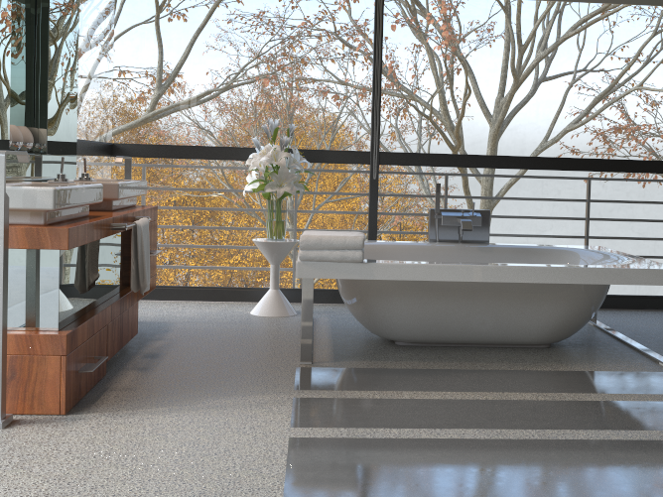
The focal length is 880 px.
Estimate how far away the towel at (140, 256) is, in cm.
429.5
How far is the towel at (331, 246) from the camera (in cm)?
440.5
